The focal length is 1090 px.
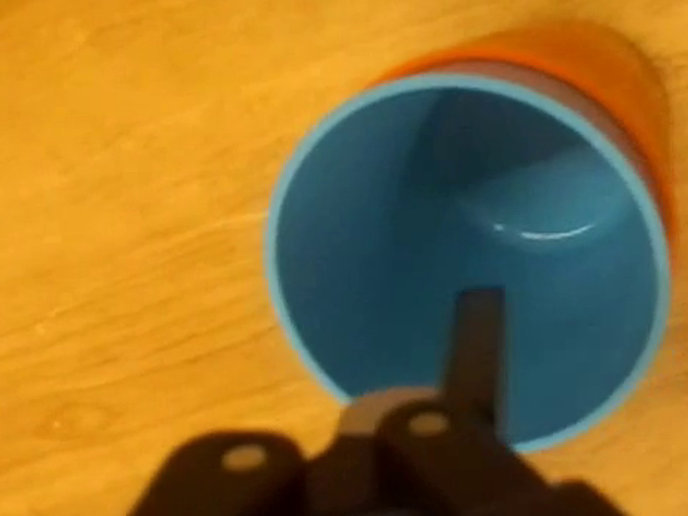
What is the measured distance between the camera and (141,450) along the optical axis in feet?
1.300

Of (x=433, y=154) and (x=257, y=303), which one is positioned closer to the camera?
(x=433, y=154)

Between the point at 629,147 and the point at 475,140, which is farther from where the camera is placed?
the point at 475,140

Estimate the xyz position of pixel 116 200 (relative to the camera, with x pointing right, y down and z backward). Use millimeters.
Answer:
(-68, -18, -357)

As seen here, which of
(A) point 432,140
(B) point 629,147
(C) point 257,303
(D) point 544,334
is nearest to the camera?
(B) point 629,147

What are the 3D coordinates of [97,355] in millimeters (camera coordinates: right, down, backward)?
(-80, 32, -386)

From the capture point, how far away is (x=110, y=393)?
39.0 cm

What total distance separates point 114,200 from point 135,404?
0.074 m

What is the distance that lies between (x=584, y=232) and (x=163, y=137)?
0.433 ft

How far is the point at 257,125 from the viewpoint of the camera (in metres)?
0.328

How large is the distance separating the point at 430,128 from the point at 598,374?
9.3cm

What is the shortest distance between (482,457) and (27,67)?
0.888 feet

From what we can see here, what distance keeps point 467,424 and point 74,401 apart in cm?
29.9

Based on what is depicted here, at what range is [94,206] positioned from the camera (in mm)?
361

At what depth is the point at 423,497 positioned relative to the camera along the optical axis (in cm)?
10.9

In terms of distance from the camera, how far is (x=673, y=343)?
306 millimetres

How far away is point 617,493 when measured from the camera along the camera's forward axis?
13.15 inches

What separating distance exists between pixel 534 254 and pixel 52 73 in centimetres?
15.7

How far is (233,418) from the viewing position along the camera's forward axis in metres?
0.376

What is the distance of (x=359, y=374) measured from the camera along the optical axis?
0.235 metres

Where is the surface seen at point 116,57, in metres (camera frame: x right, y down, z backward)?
(-0.065, -0.059, -0.335)

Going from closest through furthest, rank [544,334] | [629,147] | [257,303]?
[629,147]
[544,334]
[257,303]

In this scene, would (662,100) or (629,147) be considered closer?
(629,147)
